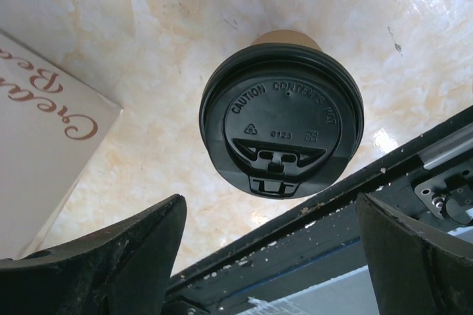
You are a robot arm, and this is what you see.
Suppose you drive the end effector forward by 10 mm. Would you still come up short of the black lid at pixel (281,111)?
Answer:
Yep.
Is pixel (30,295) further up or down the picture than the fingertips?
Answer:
Down.
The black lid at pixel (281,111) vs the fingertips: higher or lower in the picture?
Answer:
Higher.
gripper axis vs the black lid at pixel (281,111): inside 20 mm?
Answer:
Nope.
